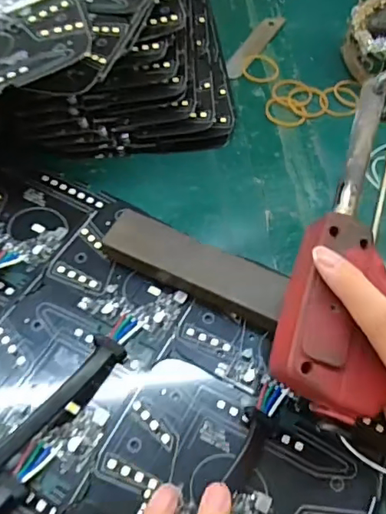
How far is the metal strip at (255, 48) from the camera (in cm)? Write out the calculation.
Edge pixels: (280, 16), (229, 77)
Physical span ≈ 6.8 cm
Span in the image = √((280 - 229)² + (77 - 16)²) = 80 px
Focal length ≈ 520 px
Distance from the camera = focal length × physical span / span in the image = 520 × 6.8 / 80 = 44.2 cm
